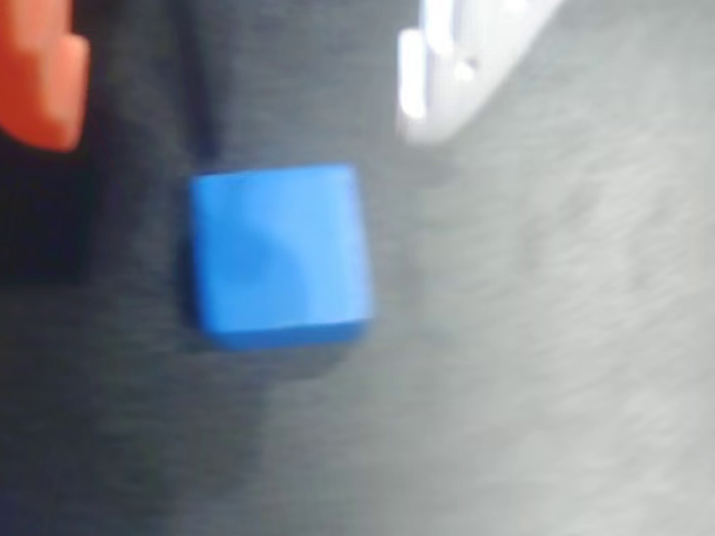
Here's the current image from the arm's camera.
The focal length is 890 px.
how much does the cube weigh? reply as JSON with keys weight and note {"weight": null, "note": "can't tell weight from a photo"}
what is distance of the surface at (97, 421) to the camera The surface at (97, 421) sits about 19.3 centimeters away.
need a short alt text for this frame Wrist camera view of a cube between gripper fingers
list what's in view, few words blue cube, orange gripper finger, white gripper finger, dark grey surface
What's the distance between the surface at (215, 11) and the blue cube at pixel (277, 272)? Approximately 8.3 centimeters.
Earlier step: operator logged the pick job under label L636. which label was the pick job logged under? L636
